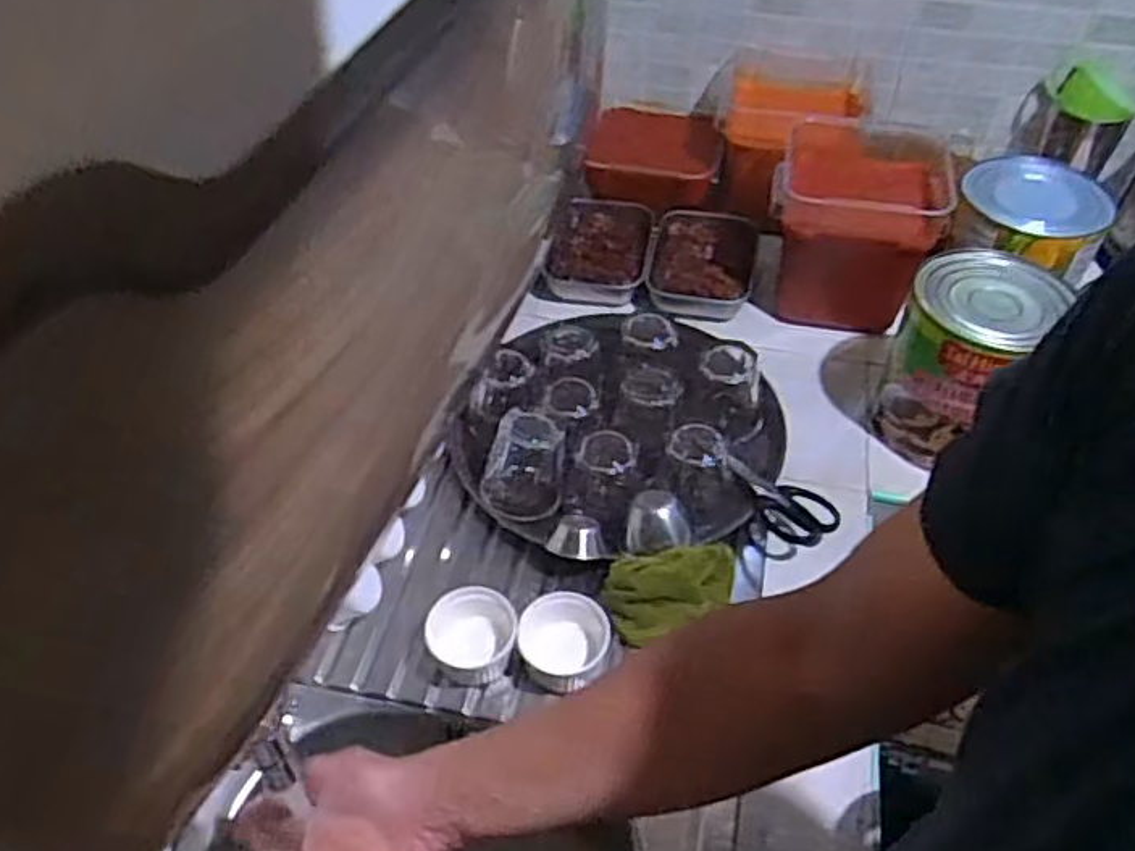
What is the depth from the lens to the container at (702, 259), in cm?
112.9
